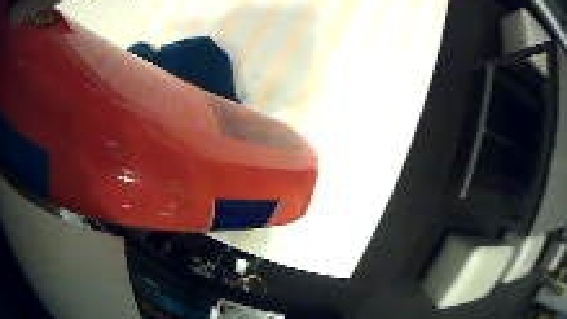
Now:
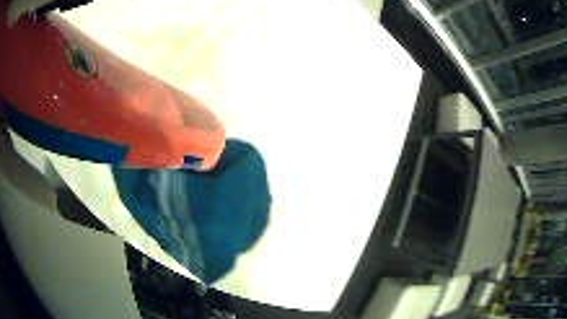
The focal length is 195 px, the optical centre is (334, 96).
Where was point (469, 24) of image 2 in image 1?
out of view
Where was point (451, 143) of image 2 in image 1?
[520, 73]
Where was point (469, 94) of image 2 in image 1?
[534, 12]
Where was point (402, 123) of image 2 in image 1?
[434, 10]
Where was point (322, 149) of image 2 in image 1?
[308, 41]
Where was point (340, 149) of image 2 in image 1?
[336, 40]
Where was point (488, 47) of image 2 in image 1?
out of view
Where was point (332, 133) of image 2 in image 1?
[322, 22]
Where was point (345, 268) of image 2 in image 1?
[362, 214]
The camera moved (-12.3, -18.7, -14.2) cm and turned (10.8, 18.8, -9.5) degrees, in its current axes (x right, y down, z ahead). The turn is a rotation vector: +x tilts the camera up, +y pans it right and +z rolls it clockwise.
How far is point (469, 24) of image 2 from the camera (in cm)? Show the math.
Match in image 1: out of view, so can't triangulate
Estimated depth ≈ 217.8 cm
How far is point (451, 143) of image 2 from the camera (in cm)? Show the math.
Match in image 1: (520, 73)
Lens distortion: too large to triangulate
Estimated depth ≈ 195.6 cm
